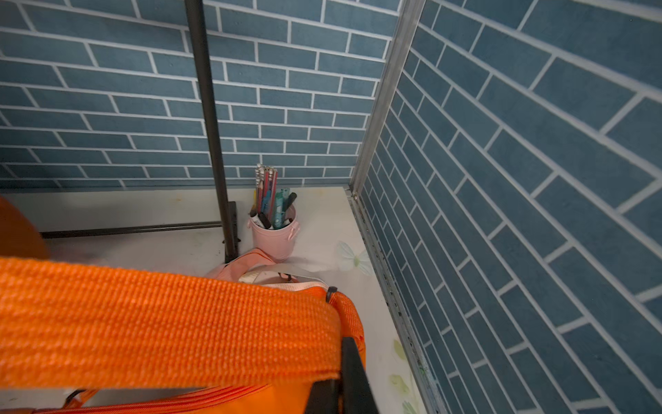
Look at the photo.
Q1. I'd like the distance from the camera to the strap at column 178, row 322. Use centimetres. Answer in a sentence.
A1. Measured from the camera, the strap at column 178, row 322 is 6.2 cm away.

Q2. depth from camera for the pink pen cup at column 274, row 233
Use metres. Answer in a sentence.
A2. From the viewpoint of this photo, the pink pen cup at column 274, row 233 is 0.472 m away.

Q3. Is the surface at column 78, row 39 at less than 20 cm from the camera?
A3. no

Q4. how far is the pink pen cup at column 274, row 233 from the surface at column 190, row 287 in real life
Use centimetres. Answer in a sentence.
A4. The distance of the surface at column 190, row 287 from the pink pen cup at column 274, row 233 is about 41.3 cm.

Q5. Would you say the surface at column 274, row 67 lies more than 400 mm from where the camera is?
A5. yes

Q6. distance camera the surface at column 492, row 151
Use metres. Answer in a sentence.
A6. From the viewpoint of this photo, the surface at column 492, row 151 is 0.347 m away.

